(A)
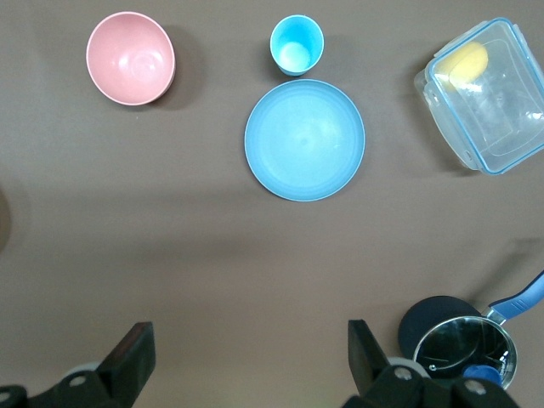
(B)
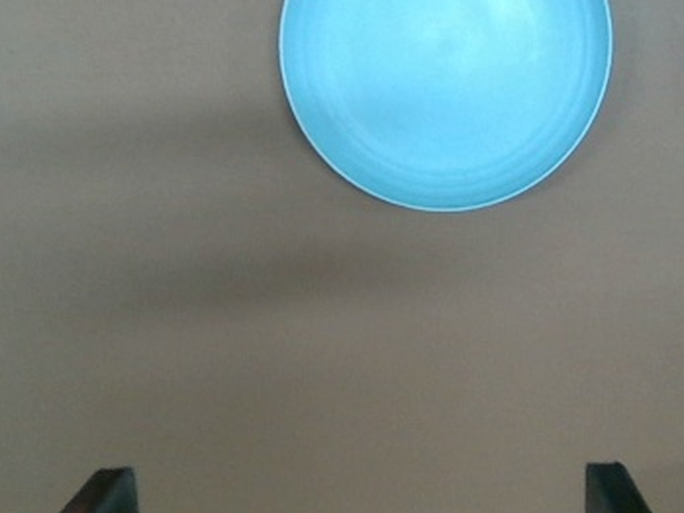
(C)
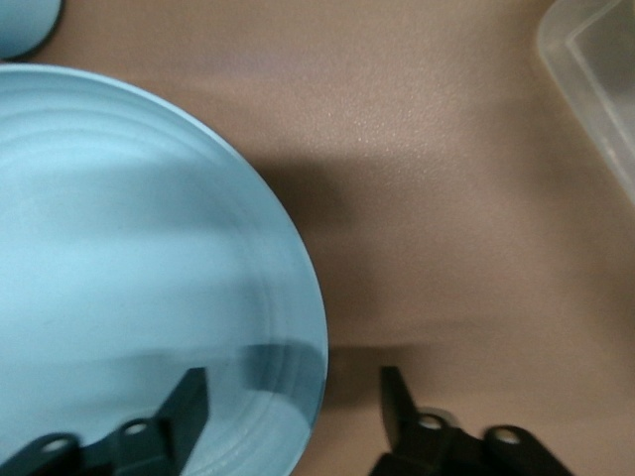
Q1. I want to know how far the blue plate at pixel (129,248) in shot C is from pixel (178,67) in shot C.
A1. 75 mm.

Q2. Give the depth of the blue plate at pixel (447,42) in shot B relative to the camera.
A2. 461 mm.

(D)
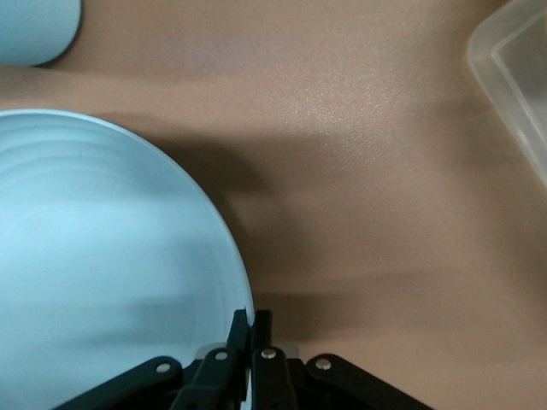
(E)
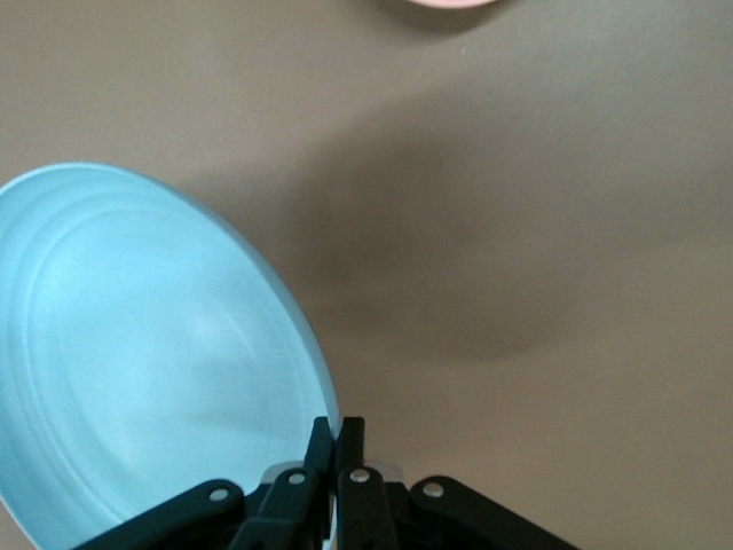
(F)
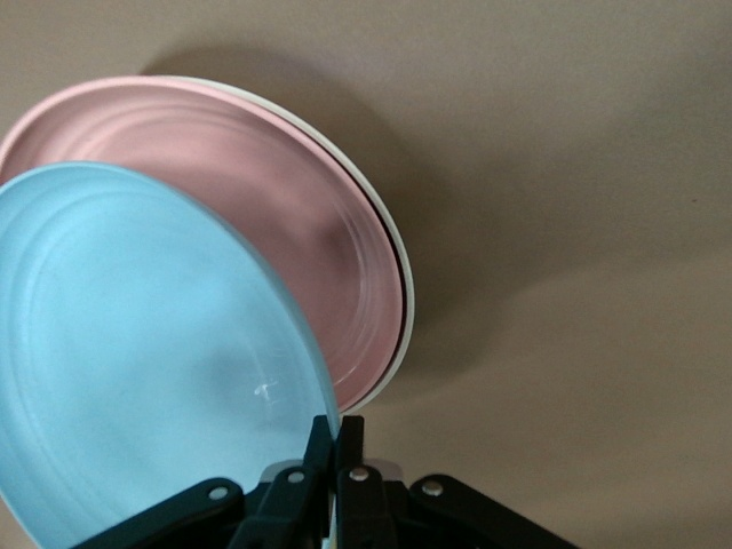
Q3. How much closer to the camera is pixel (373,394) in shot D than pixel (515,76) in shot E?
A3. 191 mm.

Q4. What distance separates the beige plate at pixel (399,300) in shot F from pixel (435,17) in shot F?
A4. 110 mm.

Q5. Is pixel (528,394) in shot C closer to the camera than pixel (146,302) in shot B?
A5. Yes.

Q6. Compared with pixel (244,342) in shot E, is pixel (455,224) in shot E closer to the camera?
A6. No.

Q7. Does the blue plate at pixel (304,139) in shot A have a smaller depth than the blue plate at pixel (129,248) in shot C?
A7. No.

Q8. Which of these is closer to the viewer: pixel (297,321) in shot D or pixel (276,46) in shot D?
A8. Pixel (276,46) in shot D.

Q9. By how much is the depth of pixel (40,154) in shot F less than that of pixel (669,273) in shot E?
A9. 128 mm.

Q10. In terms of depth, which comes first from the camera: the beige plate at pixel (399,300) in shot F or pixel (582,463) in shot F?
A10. The beige plate at pixel (399,300) in shot F.

